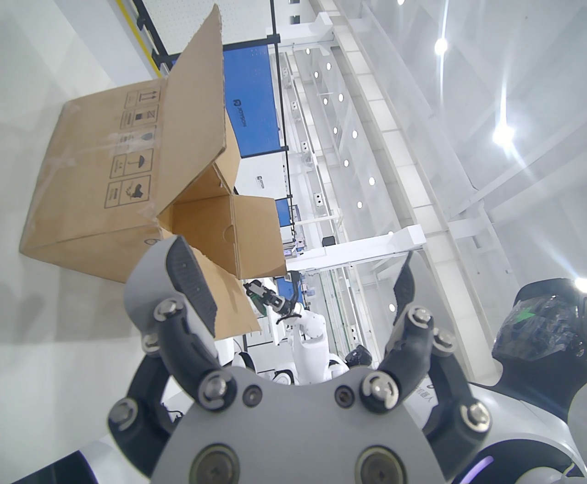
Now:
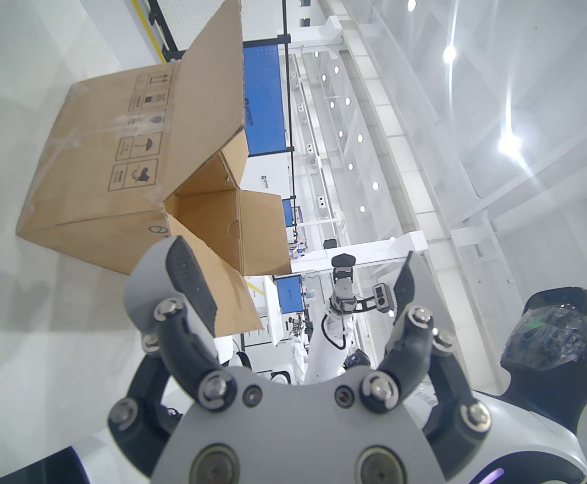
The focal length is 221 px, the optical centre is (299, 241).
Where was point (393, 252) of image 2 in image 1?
[391, 247]
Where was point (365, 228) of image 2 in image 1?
[363, 224]
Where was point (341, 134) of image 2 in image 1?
[335, 131]
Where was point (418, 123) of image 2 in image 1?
[412, 117]
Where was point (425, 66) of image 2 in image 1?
[417, 59]
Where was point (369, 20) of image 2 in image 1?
[359, 15]
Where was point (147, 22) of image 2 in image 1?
[136, 28]
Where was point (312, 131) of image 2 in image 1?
[306, 129]
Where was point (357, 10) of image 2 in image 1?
[347, 5]
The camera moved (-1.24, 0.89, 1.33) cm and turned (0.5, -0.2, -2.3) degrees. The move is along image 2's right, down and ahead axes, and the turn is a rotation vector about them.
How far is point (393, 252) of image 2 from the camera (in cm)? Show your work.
In image 1: (391, 247)
Lens distortion: small
With the camera's turn undone = (391, 247) rotated by (-0.5, 0.2, 2.3) degrees = (392, 253)
Disparity in x = 392 - 393 = -1 px, too small to triangulate
Estimated depth ≈ 559.4 cm
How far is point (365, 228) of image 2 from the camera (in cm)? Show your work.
In image 1: (363, 224)
Lens distortion: small
With the camera's turn undone = (363, 224) rotated by (-0.5, 0.2, 2.3) degrees = (364, 229)
Disparity in x = 364 - 365 = -1 px, too small to triangulate
Estimated depth ≈ 650.8 cm
